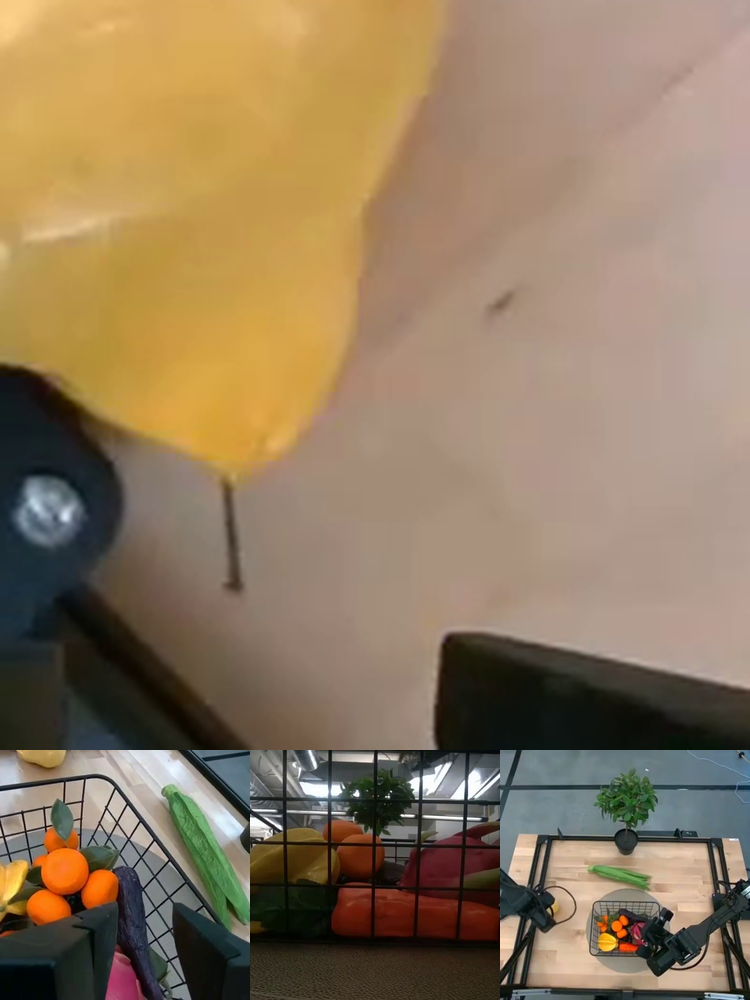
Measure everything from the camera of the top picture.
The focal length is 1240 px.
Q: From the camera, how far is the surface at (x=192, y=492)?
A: 18.5 cm
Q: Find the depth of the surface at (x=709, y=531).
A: 19.9 cm
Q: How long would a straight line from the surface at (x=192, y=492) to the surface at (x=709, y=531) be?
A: 7.9 cm
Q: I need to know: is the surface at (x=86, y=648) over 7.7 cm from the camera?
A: yes
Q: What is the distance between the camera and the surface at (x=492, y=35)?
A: 17.1 cm
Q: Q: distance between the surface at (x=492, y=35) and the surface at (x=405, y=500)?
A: 6.7 cm
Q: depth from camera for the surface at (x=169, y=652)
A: 19.4 cm
